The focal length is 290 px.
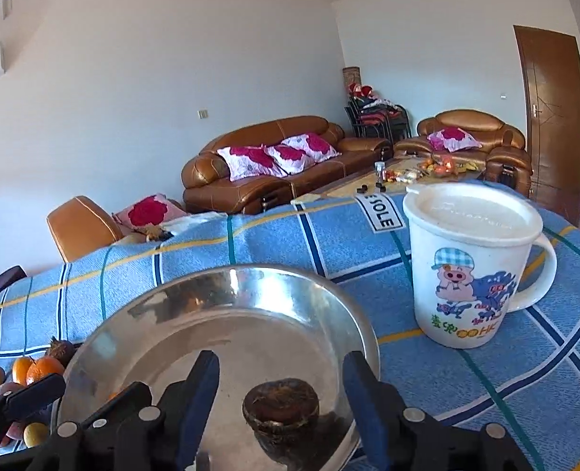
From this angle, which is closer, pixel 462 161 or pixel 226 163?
pixel 462 161

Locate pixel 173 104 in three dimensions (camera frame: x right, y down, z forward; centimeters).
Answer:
(-106.1, -126.8, 238.9)

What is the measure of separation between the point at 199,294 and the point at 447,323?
214 mm

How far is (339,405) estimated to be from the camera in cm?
15.4

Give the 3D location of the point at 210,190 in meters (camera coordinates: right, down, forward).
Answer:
(-0.638, -0.376, 2.284)

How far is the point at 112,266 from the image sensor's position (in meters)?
0.28

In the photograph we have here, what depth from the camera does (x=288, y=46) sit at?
3185 mm

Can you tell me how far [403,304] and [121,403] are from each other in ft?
0.73

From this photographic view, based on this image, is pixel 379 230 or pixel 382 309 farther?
pixel 379 230

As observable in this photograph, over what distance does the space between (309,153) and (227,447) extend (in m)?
2.76

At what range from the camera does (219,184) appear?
2.29 metres

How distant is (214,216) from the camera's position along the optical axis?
1.61 meters

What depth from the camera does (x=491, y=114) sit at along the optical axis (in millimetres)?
2809

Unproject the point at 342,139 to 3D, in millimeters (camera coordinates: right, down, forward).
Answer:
(652, -1219, 3485)

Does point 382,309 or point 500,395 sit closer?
point 500,395

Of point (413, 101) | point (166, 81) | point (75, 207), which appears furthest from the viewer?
point (413, 101)

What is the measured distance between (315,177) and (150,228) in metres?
1.38

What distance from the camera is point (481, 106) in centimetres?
287.0

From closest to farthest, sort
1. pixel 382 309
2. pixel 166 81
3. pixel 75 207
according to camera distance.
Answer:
pixel 382 309
pixel 75 207
pixel 166 81

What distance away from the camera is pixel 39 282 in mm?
292

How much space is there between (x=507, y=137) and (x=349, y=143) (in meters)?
1.92

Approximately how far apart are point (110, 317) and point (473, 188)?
33.3 cm

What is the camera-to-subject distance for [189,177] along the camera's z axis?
8.156ft
